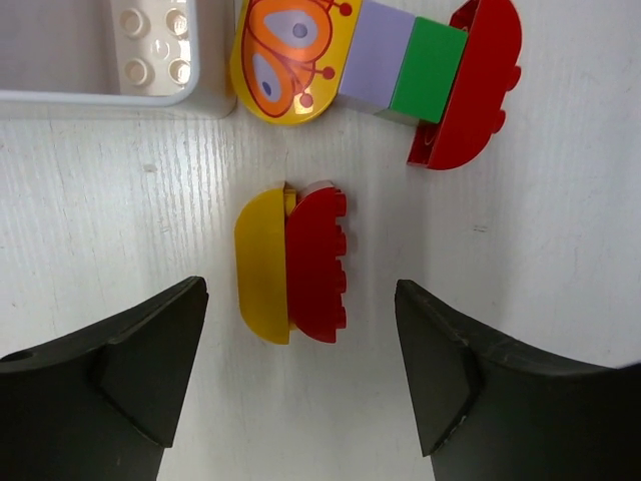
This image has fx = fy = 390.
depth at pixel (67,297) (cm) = 19
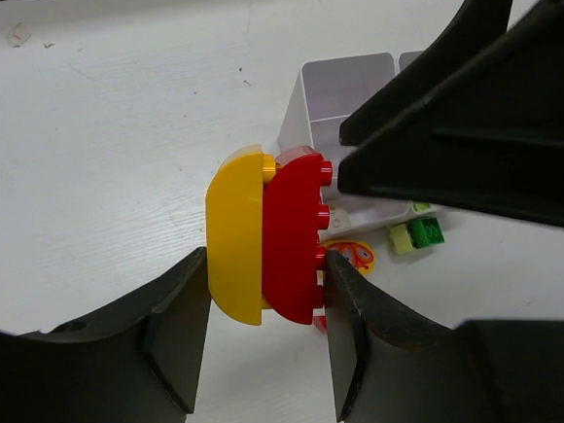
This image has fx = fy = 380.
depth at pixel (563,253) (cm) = 50
